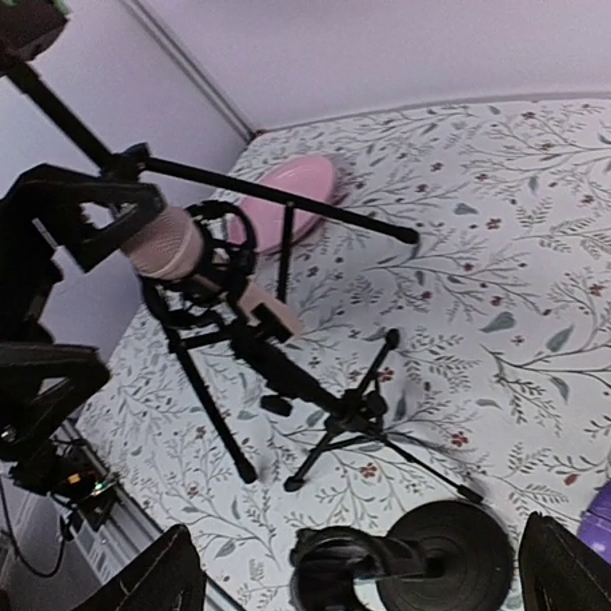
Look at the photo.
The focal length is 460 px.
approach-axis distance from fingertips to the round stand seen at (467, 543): 14.3 centimeters
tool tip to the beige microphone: 22.7 centimeters
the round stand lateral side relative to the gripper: right
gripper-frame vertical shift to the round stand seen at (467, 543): down 19.9 centimeters
